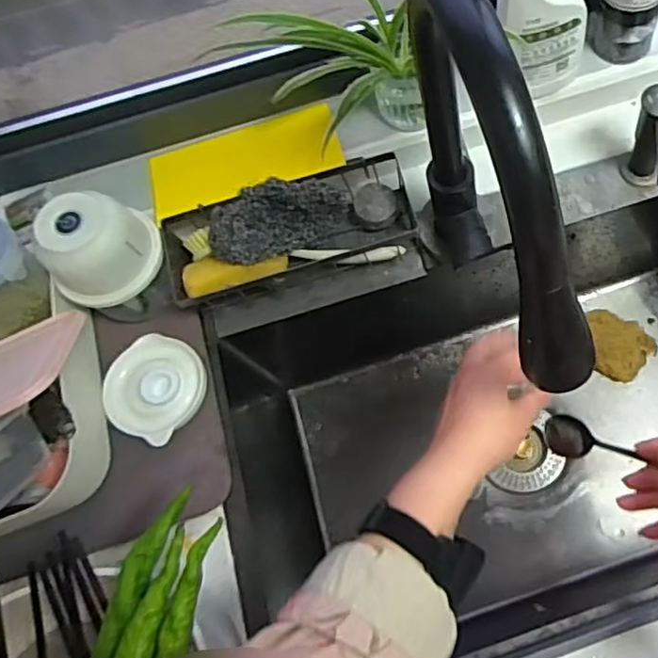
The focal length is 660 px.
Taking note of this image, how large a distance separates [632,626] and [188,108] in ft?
2.253

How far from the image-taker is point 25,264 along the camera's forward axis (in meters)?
0.658

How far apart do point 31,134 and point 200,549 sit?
47.9cm

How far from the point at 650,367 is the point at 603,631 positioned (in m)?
0.373

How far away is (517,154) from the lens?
292mm

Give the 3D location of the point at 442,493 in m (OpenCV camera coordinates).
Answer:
(0.086, 0.116, 0.459)

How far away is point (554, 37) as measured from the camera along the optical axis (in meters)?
0.592

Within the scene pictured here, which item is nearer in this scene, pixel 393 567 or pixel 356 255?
pixel 393 567

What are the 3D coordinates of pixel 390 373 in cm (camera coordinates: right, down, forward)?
(9.2, 5.8, 87.1)

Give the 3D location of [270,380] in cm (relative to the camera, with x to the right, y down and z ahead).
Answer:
(-5.6, 6.2, 83.2)

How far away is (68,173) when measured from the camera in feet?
2.530

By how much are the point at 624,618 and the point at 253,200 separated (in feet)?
1.647

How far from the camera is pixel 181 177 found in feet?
2.431

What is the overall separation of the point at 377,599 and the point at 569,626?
0.790 ft

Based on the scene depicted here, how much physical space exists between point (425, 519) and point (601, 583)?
1.215 feet

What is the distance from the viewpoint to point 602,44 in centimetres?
65.1

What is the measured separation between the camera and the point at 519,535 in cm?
74.9

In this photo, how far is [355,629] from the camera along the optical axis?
0.395m

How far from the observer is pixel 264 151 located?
723 mm
